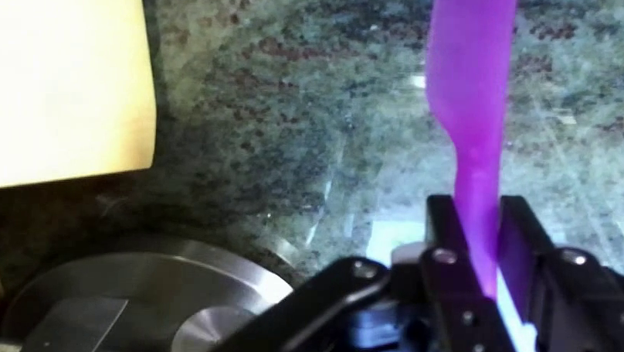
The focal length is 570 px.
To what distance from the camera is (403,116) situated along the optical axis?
0.258 metres

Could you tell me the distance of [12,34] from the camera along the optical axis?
0.566ft

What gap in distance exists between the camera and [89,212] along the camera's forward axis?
31.5 centimetres

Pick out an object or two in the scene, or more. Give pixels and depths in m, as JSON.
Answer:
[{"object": "thin purple spoon", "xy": [479, 56], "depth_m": 0.148}]

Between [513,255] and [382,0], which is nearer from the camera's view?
[513,255]

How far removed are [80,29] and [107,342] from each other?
16.6cm

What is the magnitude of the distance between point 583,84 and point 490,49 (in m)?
0.114

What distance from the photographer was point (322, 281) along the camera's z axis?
0.116m

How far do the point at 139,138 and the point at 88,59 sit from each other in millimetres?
53

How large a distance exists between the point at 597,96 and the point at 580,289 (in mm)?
161

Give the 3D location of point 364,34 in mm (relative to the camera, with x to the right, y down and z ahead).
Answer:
(23, -61, 244)

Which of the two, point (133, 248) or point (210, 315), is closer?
point (210, 315)

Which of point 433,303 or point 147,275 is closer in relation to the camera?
point 433,303

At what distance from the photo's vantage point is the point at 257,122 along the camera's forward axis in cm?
27.3

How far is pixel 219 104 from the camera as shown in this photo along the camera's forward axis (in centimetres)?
27.2

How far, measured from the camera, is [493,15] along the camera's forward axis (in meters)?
0.145

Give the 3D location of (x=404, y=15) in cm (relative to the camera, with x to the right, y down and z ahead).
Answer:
(3.9, -6.8, 23.7)

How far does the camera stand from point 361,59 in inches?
9.81
